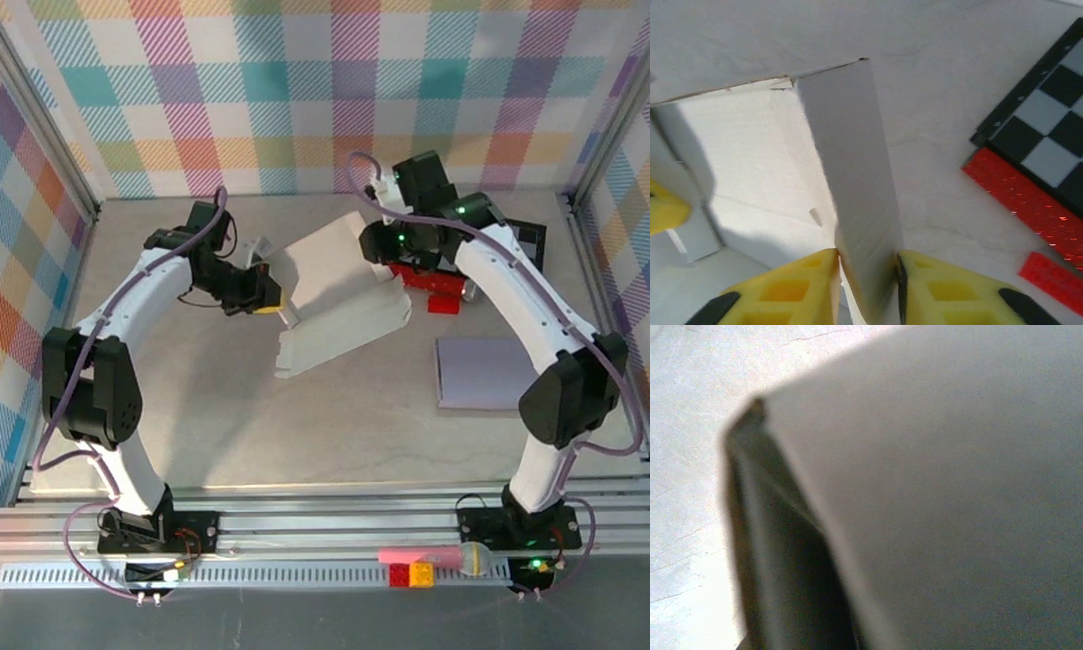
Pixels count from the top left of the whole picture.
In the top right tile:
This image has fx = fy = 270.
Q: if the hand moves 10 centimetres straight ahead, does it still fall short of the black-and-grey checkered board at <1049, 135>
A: yes
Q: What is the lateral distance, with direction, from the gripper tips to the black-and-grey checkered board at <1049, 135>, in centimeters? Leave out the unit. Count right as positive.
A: 19.7
